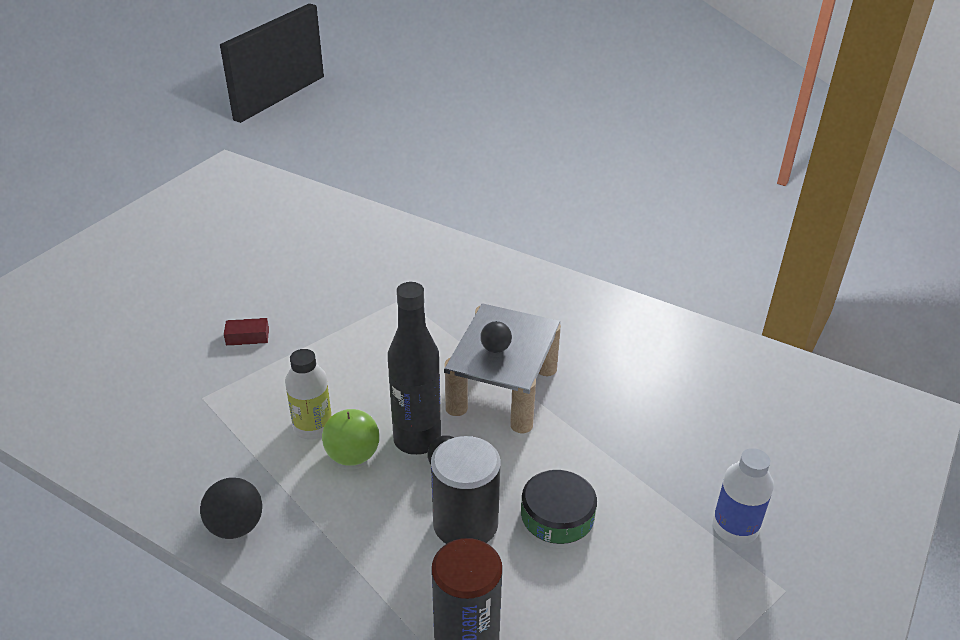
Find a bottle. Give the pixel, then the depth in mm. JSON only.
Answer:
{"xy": [413, 375], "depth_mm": 1014}

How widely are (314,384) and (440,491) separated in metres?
0.227

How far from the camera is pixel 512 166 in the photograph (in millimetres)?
3202

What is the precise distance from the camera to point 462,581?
814 millimetres

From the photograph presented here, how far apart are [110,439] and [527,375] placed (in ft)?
1.722

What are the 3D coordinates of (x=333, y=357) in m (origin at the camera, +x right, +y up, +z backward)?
(-0.203, -0.052, -1.236)

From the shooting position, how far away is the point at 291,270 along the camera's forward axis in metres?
1.395

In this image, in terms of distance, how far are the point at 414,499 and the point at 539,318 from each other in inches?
11.73

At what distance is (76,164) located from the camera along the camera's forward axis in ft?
10.429

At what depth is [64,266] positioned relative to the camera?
1396mm

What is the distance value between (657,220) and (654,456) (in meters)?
1.935

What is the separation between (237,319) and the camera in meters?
1.299

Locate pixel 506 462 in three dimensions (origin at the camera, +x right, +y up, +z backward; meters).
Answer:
(0.032, -0.174, -1.089)

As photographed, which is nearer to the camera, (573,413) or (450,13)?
(573,413)

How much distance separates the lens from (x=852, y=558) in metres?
0.985

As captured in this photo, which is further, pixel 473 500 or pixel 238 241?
pixel 238 241

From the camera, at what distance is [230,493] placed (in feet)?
3.158

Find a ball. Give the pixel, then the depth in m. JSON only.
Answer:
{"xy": [496, 337], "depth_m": 1.101}

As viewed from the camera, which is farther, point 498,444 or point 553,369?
point 553,369
